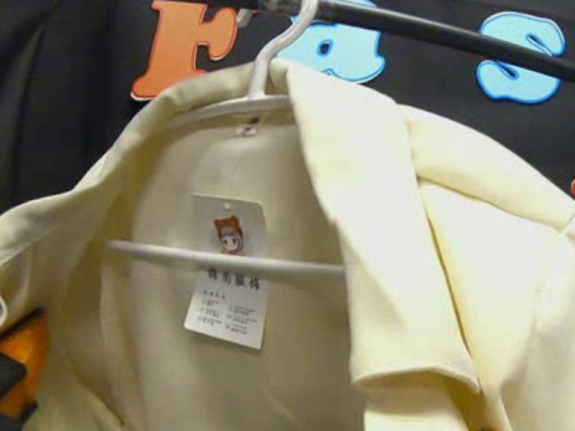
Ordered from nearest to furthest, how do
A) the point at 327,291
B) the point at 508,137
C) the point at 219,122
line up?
1. the point at 327,291
2. the point at 219,122
3. the point at 508,137

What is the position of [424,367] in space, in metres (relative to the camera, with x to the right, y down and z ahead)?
(0.034, 0.046, 0.115)

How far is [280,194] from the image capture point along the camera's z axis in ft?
0.868

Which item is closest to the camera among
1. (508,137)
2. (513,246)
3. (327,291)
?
(513,246)

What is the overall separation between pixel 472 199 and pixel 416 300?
0.072 meters

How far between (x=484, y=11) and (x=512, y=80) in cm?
20.3

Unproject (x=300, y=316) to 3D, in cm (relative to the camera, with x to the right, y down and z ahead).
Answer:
(0.5, 6.1, 24.8)

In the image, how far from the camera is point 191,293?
0.946 ft

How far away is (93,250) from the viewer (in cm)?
32.9

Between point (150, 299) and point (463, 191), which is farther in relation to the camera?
point (150, 299)

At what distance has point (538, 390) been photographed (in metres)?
0.134

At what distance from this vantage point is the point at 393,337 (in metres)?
0.123

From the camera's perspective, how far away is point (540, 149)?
35.17 inches

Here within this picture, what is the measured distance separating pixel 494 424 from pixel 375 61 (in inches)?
37.88

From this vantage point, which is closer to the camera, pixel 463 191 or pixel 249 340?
pixel 463 191

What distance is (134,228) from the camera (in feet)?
1.068

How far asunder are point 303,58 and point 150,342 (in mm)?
839

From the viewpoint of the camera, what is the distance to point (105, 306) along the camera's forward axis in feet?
1.070

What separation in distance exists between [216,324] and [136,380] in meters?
0.104

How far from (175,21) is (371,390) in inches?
42.47

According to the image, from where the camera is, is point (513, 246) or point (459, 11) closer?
point (513, 246)

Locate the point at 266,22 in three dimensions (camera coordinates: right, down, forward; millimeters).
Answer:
(-78, -484, 994)

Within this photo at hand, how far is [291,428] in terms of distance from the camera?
239 mm
